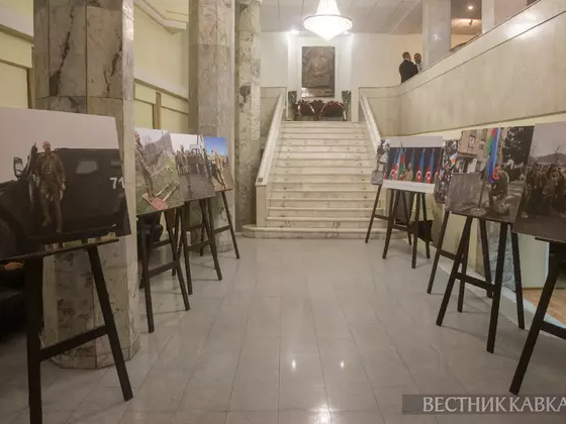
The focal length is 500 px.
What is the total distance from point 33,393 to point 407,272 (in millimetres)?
5072

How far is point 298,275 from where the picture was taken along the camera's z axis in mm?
6579

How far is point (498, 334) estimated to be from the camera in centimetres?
437

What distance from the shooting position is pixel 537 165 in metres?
3.30

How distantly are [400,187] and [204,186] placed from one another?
2.89 m

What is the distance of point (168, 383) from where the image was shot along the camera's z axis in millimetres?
3444

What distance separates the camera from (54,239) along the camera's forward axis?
276cm

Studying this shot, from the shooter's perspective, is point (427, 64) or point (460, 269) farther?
point (427, 64)

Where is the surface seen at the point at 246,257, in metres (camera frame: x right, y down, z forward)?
(-0.56, 0.70, 7.72)

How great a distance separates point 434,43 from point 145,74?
28.2 ft

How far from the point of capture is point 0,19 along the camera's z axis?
4.91 metres

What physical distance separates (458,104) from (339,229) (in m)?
3.32

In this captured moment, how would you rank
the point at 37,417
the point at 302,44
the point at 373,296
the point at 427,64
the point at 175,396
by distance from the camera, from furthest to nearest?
1. the point at 302,44
2. the point at 427,64
3. the point at 373,296
4. the point at 175,396
5. the point at 37,417

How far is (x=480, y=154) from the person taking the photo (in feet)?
14.6

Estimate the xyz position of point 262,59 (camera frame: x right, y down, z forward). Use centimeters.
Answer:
(-79, -585, 1923)

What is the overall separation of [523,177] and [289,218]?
20.8 ft

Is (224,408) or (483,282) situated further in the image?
(483,282)

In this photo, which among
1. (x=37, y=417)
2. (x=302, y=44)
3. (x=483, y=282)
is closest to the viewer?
(x=37, y=417)

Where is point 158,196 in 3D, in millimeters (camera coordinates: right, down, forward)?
(-1113, -140, 4519)

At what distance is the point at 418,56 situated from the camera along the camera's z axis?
14.4m

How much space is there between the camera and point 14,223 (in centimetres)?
257

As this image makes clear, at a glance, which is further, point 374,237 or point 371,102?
point 371,102

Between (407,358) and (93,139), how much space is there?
2733 mm
